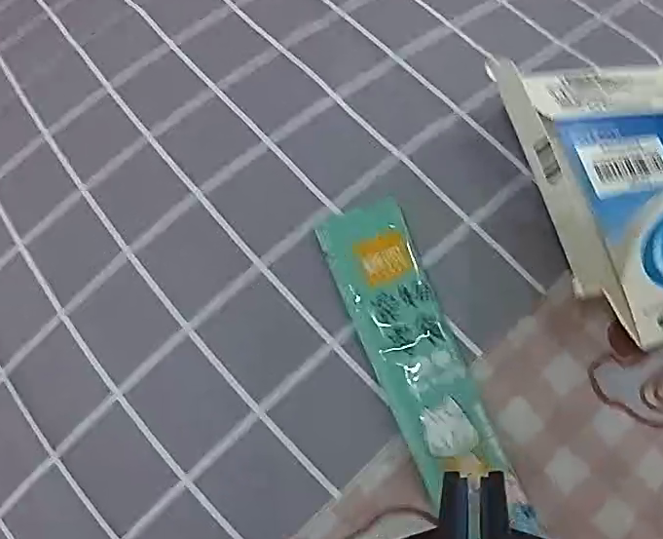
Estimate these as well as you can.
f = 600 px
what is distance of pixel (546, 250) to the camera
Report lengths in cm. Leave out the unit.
21.3

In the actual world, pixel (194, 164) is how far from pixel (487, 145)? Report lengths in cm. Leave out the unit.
11.5

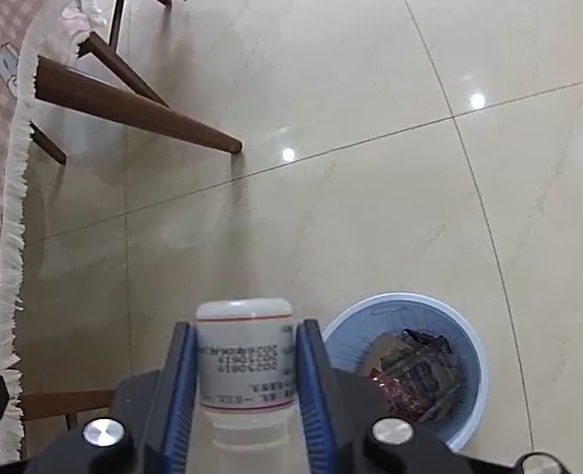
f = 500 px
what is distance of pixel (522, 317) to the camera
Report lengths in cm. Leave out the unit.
82.9

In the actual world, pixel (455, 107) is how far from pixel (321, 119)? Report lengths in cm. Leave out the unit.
29.8

